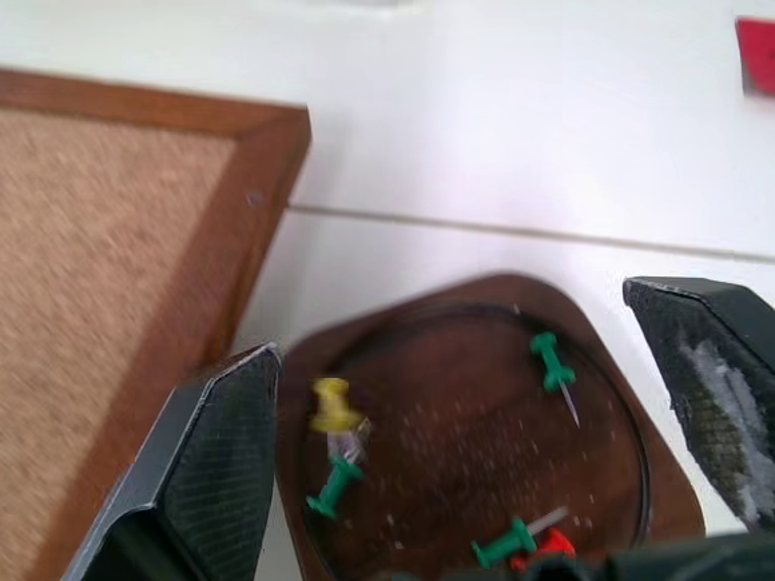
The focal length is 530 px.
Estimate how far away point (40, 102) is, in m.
0.177
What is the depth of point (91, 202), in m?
0.161
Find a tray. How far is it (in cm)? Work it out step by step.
Position in the image: (658, 488)
Edge pixels: (448, 288), (498, 535)
Apparent span = sqrt((498 - 448)**2 + (535 - 288)**2) = 252 px
True span ~ 7.7 cm
Distance = focal length * true span / apparent span = 530 * 7.7 / 252 = 16.2 cm
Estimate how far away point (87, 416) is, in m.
0.128
